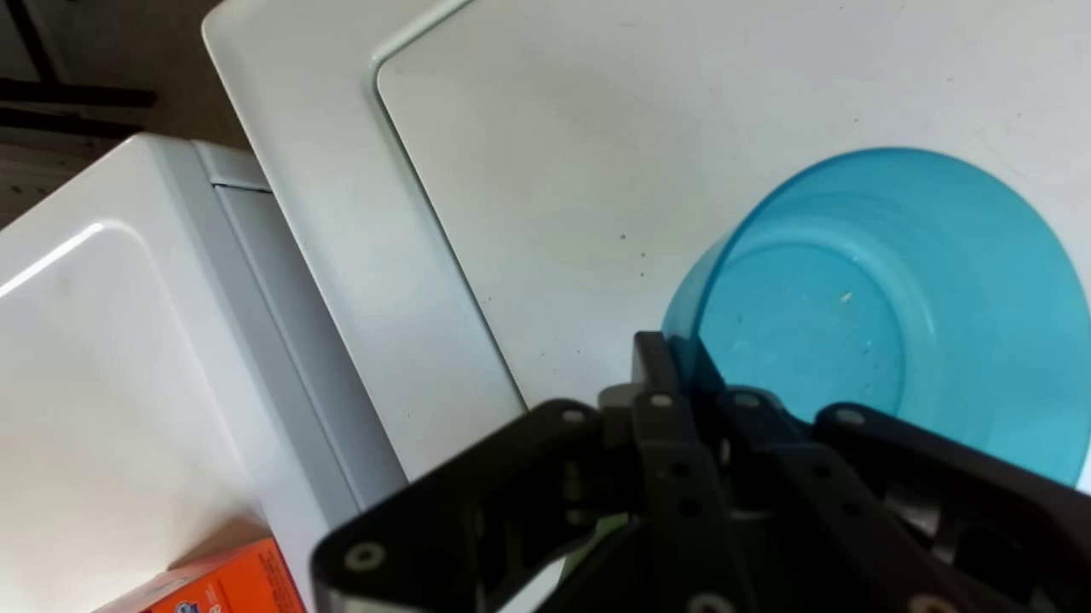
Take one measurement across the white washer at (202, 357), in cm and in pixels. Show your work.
True size ≈ 27.9 cm
Edges: (202, 144), (202, 548)
Size in the image = 548 − 144 = 404 px
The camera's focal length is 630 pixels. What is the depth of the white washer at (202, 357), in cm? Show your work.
Depth = focal length × true size / size in the image = 630 × 27.9 / 404 = 43.5 cm
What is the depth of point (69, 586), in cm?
45.5
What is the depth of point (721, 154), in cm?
30.9
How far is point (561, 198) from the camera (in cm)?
33.4
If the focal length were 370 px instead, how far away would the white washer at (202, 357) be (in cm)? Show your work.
Depth = focal length × true size / size in the image = 370 × 27.9 / 404 = 25.6 cm
